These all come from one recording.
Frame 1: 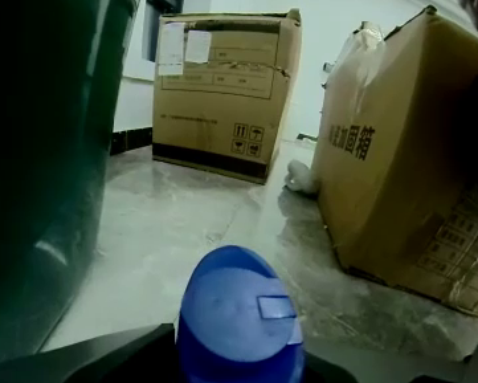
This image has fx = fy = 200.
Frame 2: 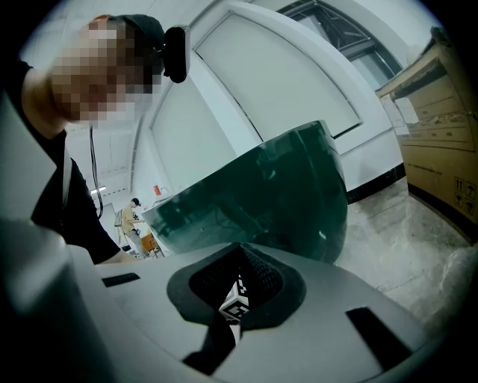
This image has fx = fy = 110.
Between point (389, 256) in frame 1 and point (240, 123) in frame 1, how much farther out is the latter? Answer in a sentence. The depth gap between point (389, 256) in frame 1 and the farther point (240, 123) in frame 1 is 0.346 metres.
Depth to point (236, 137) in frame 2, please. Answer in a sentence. Point (236, 137) in frame 2 has a depth from the camera of 0.918 metres.
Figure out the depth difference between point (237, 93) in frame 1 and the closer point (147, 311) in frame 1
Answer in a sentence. The distance from the camera to point (237, 93) in frame 1 exceeds that to point (147, 311) in frame 1 by 0.428 metres.
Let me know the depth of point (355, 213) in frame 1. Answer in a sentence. The depth of point (355, 213) in frame 1 is 0.355 metres.
